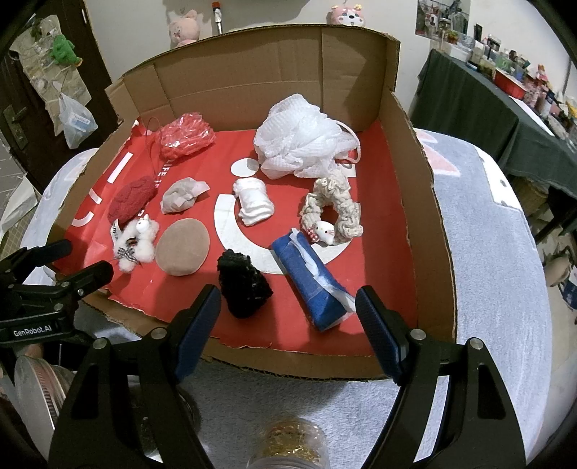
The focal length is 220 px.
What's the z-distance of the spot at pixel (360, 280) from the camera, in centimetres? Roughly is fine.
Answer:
16cm
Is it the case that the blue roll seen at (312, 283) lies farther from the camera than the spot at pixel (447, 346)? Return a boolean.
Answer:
true
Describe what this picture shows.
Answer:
An open cardboard box with a red bottom holds a blue roll, a black bunched item, a white mesh puff and other small soft items on a cloth-covered table, with black gripper parts at the edges of the view.
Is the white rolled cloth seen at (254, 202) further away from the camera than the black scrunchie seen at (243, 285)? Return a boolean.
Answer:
true
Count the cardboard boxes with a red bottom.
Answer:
One box
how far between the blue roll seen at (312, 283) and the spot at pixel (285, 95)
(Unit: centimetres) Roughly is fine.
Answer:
21cm
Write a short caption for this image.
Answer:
Assorted small soft items in a red-bottomed cardboard box
